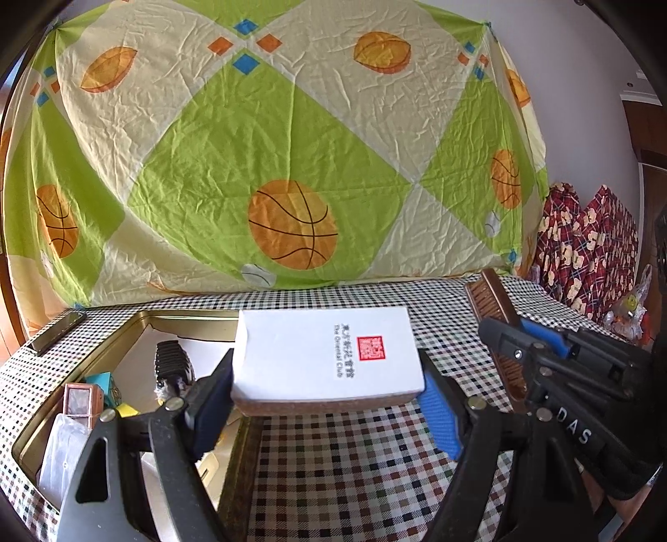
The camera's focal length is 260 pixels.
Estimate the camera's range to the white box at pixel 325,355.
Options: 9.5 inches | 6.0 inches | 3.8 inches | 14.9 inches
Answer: 3.8 inches
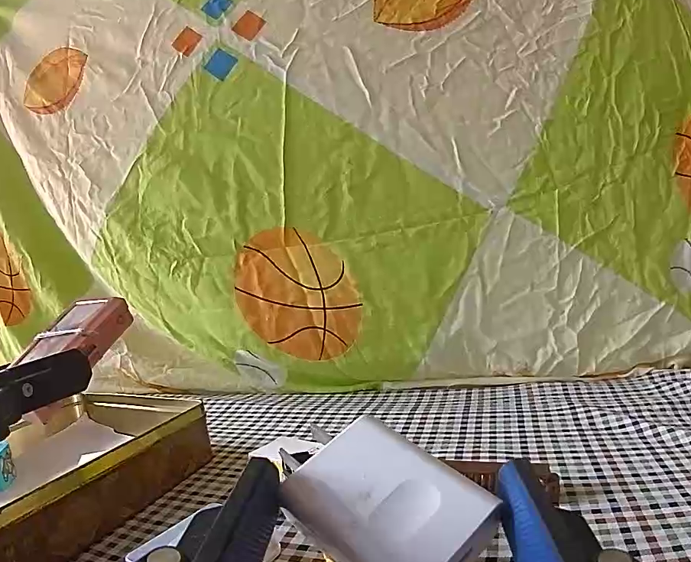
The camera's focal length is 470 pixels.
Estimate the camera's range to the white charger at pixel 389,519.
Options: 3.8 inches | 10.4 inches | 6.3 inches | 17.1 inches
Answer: 3.8 inches
